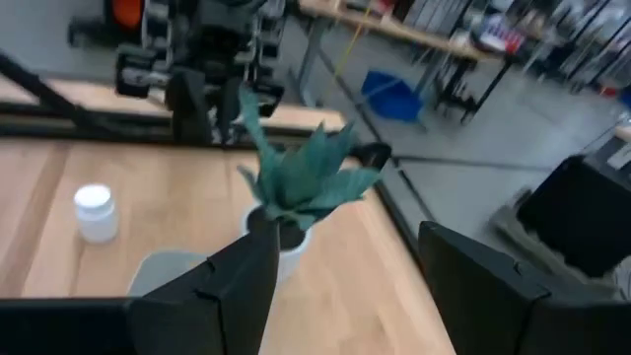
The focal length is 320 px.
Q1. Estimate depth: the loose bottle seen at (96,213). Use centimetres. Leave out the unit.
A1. 36.8

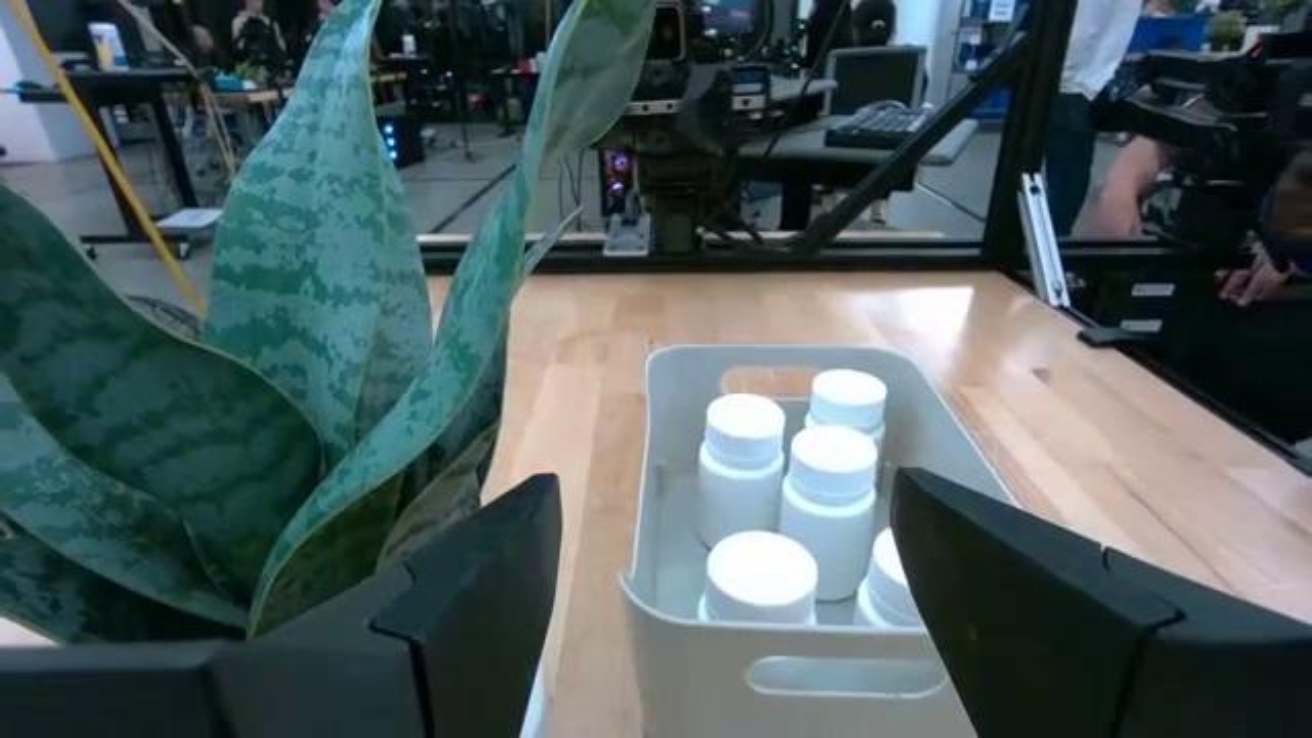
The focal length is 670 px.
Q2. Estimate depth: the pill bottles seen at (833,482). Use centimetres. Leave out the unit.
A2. 26.9

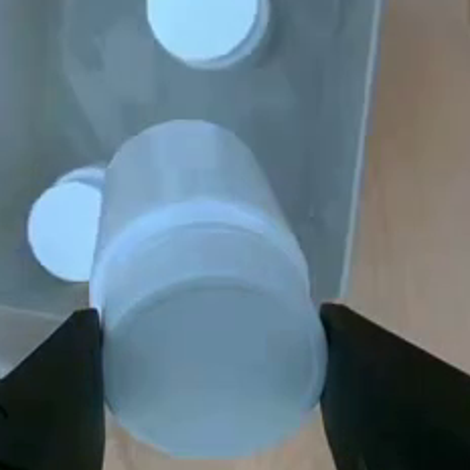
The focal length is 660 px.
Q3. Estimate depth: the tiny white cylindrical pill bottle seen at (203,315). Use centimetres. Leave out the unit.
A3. 10.0

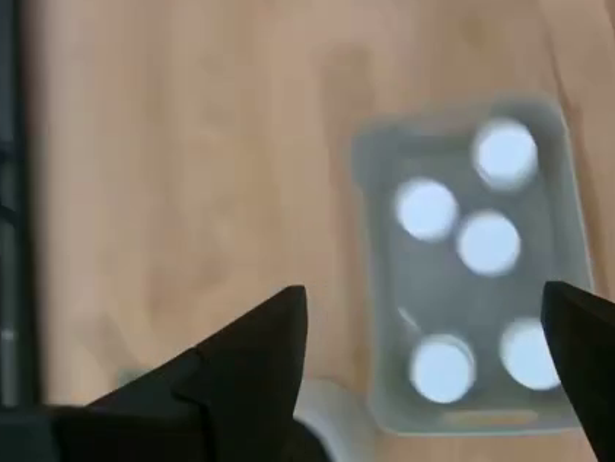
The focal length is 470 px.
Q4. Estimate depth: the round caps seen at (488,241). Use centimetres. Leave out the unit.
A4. 28.6

